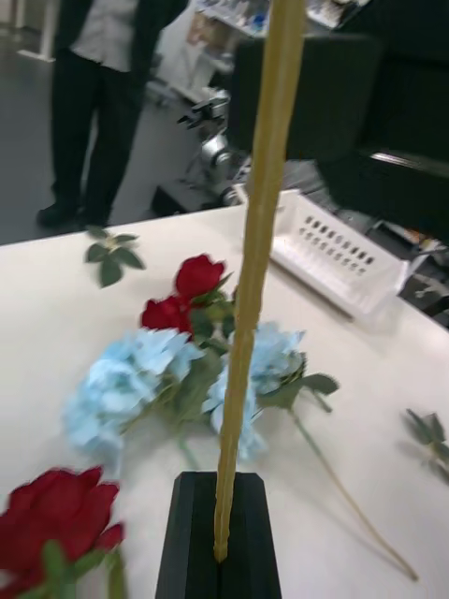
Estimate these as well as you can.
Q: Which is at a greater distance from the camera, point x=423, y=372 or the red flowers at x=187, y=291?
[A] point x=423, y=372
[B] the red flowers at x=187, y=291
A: [A] point x=423, y=372
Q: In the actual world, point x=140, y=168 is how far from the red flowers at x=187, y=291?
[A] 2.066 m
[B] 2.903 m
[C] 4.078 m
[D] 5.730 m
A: [B] 2.903 m
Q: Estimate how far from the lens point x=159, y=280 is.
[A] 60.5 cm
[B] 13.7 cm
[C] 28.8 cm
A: [A] 60.5 cm
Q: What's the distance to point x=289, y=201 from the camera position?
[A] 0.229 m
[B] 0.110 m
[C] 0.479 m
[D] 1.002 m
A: [D] 1.002 m
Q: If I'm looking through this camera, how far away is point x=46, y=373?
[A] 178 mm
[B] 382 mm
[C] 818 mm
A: [B] 382 mm
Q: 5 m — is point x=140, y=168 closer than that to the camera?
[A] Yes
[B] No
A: [A] Yes
